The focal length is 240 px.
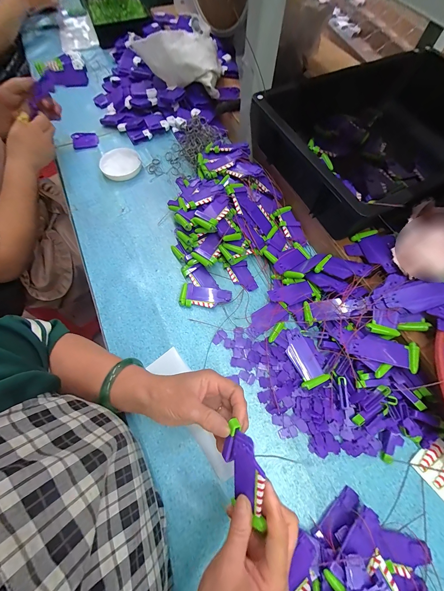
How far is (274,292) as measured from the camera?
0.415 m

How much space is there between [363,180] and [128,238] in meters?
0.475

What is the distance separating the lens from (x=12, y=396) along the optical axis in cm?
20.7

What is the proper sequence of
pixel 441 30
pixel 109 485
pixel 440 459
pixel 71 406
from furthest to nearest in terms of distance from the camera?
pixel 441 30 → pixel 440 459 → pixel 71 406 → pixel 109 485

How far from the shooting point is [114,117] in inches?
24.81

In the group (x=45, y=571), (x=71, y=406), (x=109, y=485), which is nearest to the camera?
(x=45, y=571)

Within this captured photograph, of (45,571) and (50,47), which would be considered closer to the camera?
(45,571)

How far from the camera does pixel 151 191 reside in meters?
0.539

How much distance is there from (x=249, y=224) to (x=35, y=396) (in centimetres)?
39.9

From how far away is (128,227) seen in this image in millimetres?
498

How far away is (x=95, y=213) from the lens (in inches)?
20.36

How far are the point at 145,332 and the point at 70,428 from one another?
0.194 m

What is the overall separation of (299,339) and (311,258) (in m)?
0.167

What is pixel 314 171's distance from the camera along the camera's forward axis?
0.382 metres

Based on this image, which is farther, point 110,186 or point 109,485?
point 110,186

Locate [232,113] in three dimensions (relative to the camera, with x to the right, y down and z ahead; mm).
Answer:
(24, -426, 559)

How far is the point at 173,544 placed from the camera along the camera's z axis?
0.300 metres

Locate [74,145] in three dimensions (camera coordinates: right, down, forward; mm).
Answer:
(-372, -380, 604)

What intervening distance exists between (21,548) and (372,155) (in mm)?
701

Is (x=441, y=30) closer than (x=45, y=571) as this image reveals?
No

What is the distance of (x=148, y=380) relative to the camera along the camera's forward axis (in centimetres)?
29.6

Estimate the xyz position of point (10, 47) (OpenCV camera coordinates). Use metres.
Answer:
(-0.704, -0.827, 0.796)

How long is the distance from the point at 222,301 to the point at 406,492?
1.217 feet
